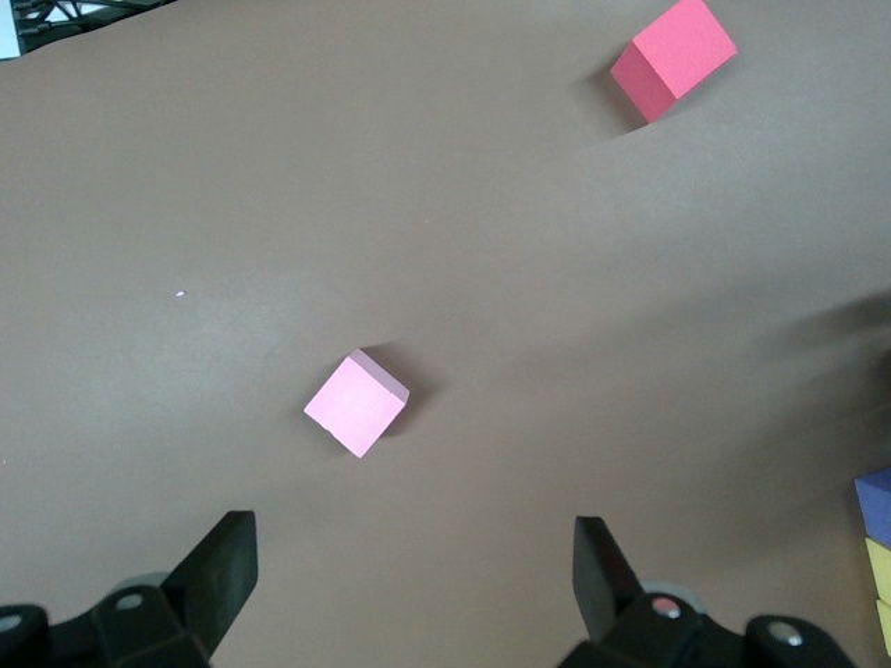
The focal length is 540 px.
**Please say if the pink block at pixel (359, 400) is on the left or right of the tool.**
Left.

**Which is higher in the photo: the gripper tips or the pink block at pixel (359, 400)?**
The pink block at pixel (359, 400).

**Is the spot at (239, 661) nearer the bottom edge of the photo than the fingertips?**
Yes.

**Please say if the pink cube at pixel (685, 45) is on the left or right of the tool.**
Right.

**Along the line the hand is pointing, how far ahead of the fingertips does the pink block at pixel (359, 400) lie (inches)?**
Approximately 10.9 inches.

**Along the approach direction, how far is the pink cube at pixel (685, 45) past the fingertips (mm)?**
Approximately 280 millimetres.

